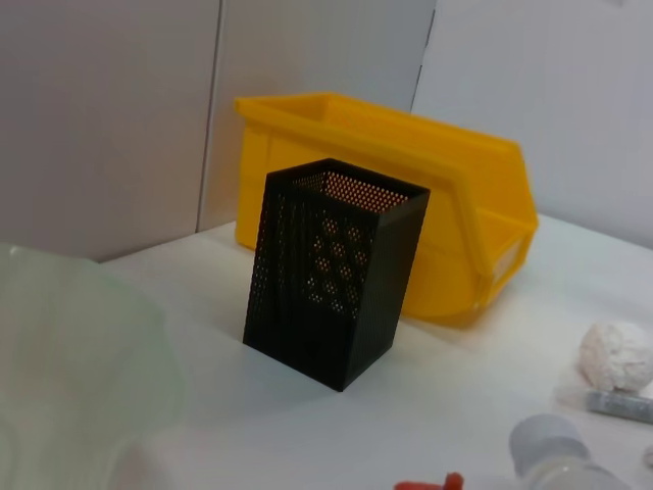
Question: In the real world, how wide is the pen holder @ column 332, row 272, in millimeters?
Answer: Just about 96 mm.

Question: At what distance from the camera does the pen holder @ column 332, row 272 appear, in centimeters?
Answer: Looks like 33.2 cm.

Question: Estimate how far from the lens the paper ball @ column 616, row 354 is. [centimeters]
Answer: The camera is 38.6 cm from the paper ball @ column 616, row 354.

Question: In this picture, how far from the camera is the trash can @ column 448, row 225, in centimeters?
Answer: 40.7 cm, roughly.

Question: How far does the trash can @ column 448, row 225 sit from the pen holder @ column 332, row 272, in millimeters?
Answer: ~111 mm

